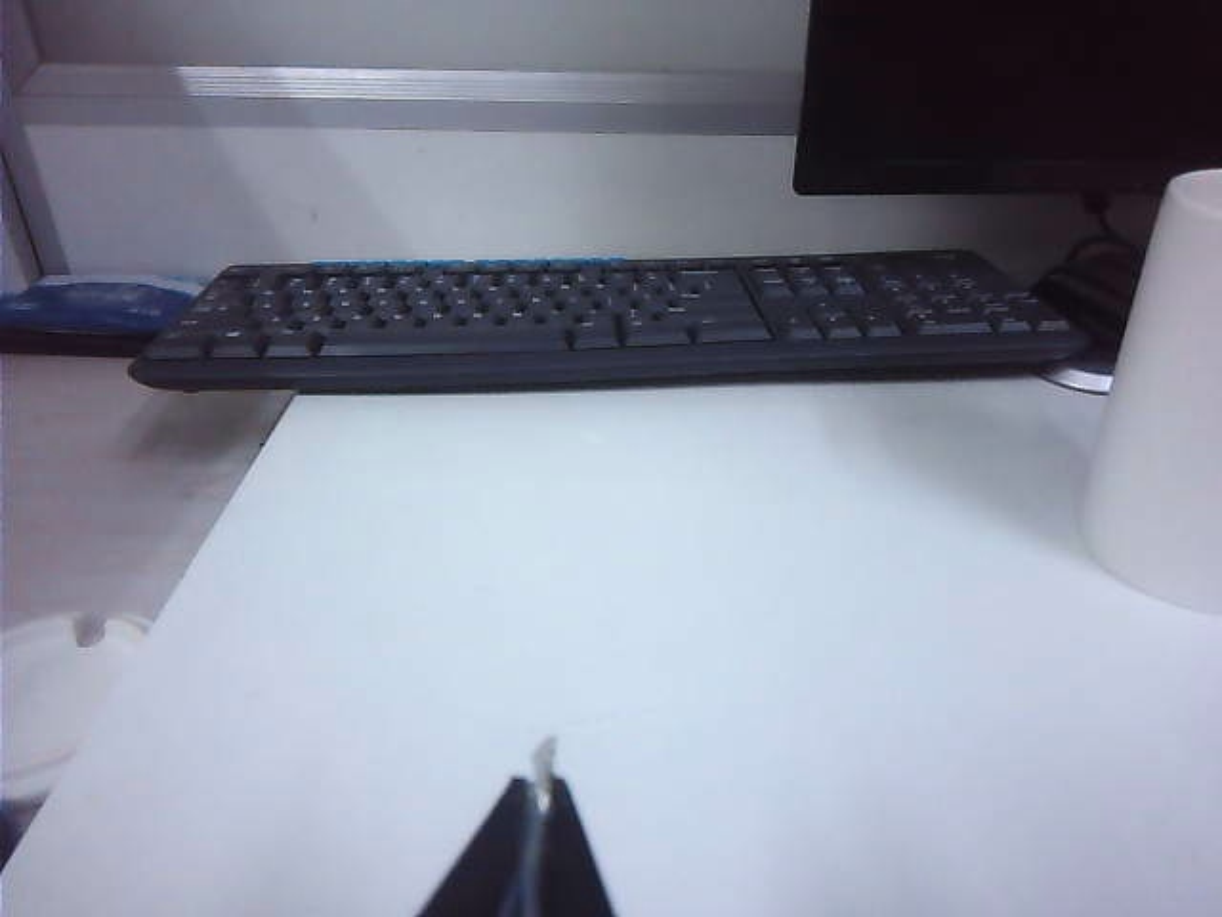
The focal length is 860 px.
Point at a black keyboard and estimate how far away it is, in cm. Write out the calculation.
Position in the image: (371, 325)
Opposite edges: (164, 331), (1057, 313)
Span in pixels = sqrt((1057 - 164)**2 + (331 - 313)**2) = 893 px
Actual span ~ 43.3 cm
Distance from the camera = focal length * actual span / span in pixels = 860 * 43.3 / 893 = 41.7 cm
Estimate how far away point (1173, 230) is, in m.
0.26
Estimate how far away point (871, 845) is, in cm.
21.4
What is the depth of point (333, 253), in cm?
60.8
